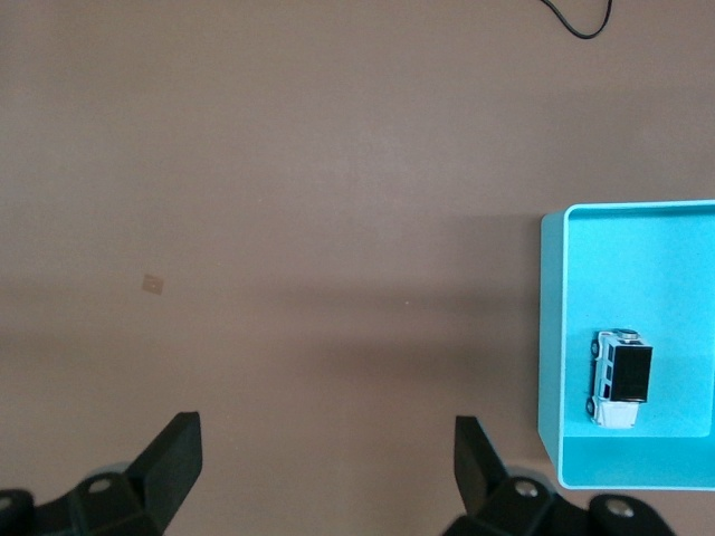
Judging by eye, the spot at (648,231) is 541 mm from the camera.
The depth of the spot at (270,180) is 572 mm.
Measured point to point, the spot at (296,275) and the spot at (651,394) are 496 mm apart.
The z-distance from the camera to the spot at (296,275) is 584 mm.
Measured in 3D, the distance from the spot at (270,180) to the spot at (648,231) is 489 mm.
The spot at (602,240) lies at roughly 547 mm from the camera.
Judging by eye, the spot at (651,394) is 564 mm from the camera.
